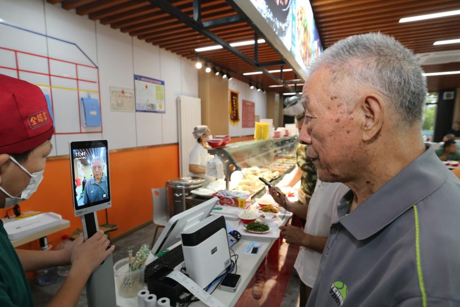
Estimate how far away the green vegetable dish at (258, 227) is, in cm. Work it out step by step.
Endpoints: (245, 226), (269, 228)
Actual span ≈ 21.5 cm
Span in pixels = sqrt((269 - 245)^2 + (228 - 226)^2) = 24 px
Focal length ≈ 260 px
Depth = focal length * actual span / span in pixels = 260 * 21.5 / 24 = 232.9 cm
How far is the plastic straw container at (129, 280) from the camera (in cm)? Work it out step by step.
Endpoints: (128, 257), (128, 298)
Actual span ≈ 23.5 cm
Span in pixels = 298 - 257 = 41 px
Depth = focal length * actual span / span in pixels = 260 * 23.5 / 41 = 149.0 cm
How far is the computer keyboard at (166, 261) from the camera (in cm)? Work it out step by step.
Endpoints: (144, 273), (183, 253)
Actual span ≈ 28.4 cm
Span in pixels = sqrt((183 - 144)^2 + (273 - 253)^2) = 44 px
Depth = focal length * actual span / span in pixels = 260 * 28.4 / 44 = 167.8 cm
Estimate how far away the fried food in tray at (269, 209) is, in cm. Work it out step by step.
Endpoints: (259, 208), (278, 210)
Actual span ≈ 21.6 cm
Span in pixels = sqrt((278 - 259)^2 + (210 - 208)^2) = 19 px
Depth = focal length * actual span / span in pixels = 260 * 21.6 / 19 = 295.6 cm
